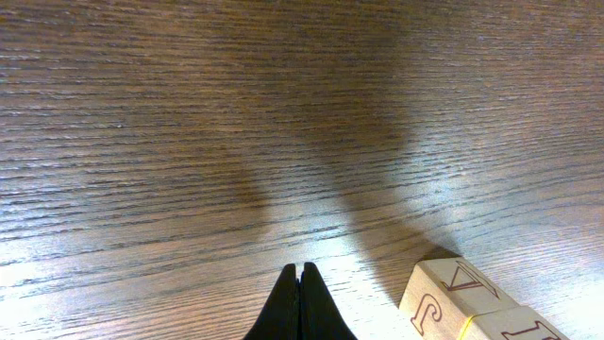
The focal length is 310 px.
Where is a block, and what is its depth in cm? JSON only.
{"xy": [451, 294], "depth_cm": 12.0}
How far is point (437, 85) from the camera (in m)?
0.102
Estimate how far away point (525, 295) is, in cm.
18.2
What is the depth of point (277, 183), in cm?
9.8
